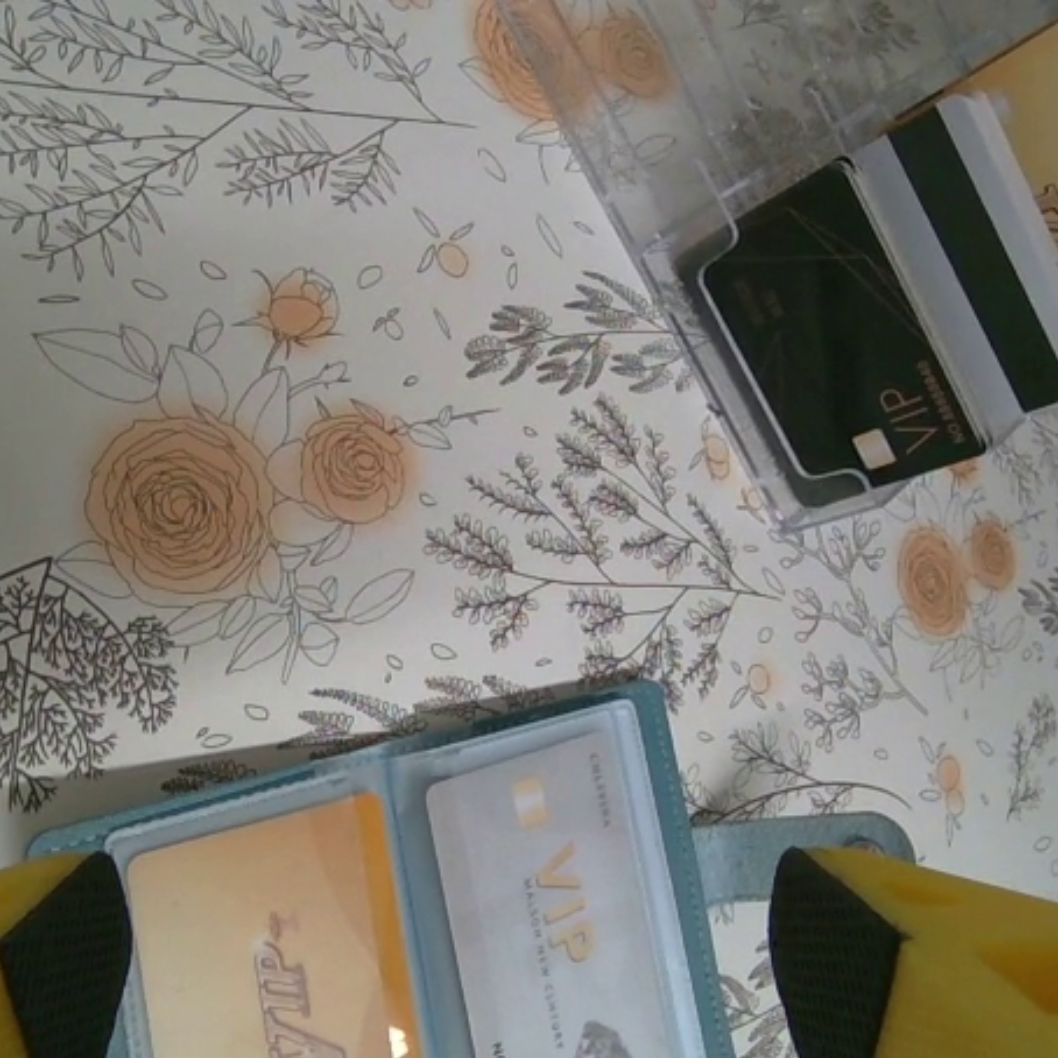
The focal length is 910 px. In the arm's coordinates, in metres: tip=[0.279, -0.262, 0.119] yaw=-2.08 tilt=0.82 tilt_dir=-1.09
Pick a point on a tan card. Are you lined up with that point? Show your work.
Tan card: at (259, 991)
Where the gripper would land if it went straight down: (201, 831)
Error right in the picture ≈ 0.013 m
Error up in the picture ≈ -0.031 m
Picture right, in the arm's axes = (cos(yaw), sin(yaw)) = (cos(-2.08), sin(-2.08)) = (-0.487, -0.873)
Picture up, in the arm's axes = (-sin(yaw), cos(yaw)) = (0.873, -0.487)
Move = error right · picture right + error up · picture up = 0.013 · (-0.487, -0.873) + (-0.031) · (0.873, -0.487) = (-0.033, 0.004) m
Target = tip + move = (0.279, -0.262) + (-0.033, 0.004) = (0.246, -0.258) m
Length of the move = √((-0.033)² + 0.004²) = 0.033 m
Lined up (within 0.02 m)? 0.033 ≥ 0.02, so no
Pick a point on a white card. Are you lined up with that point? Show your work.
White card: at (574, 919)
Where the gripper would land if it went straight down: (201, 831)
Error right in the picture ≈ 0.088 m
Error up in the picture ≈ -0.025 m
Picture right, in the arm's axes = (cos(yaw), sin(yaw)) = (cos(-2.08), sin(-2.08)) = (-0.487, -0.873)
Picture up, in the arm's axes = (-sin(yaw), cos(yaw)) = (0.873, -0.487)
Move = error right · picture right + error up · picture up = 0.088 · (-0.487, -0.873) + (-0.025) · (0.873, -0.487) = (-0.065, -0.065) m
Target = tip + move = (0.279, -0.262) + (-0.065, -0.065) = (0.214, -0.327) m
Length of the move = √((-0.065)² + (-0.065)²) = 0.092 m
Lined up (within 0.02 m)? 0.092 ≥ 0.02, so no
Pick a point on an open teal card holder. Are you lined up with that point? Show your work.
Open teal card holder: at (674, 816)
Where the gripper would land if it went straight down: (201, 831)
Error right in the picture ≈ 0.124 m
Error up in the picture ≈ -0.004 m
Picture right, in the arm's axes = (cos(yaw), sin(yaw)) = (cos(-2.08), sin(-2.08)) = (-0.487, -0.873)
Picture up, in the arm's axes = (-sin(yaw), cos(yaw)) = (0.873, -0.487)
Move = error right · picture right + error up · picture up = 0.124 · (-0.487, -0.873) + (-0.004) · (0.873, -0.487) = (-0.064, -0.106) m
Target = tip + move = (0.279, -0.262) + (-0.064, -0.106) = (0.215, -0.368) m
Length of the move = √((-0.064)² + (-0.106)²) = 0.124 m
Lined up (within 0.02 m)? 0.124 ≥ 0.02, so no
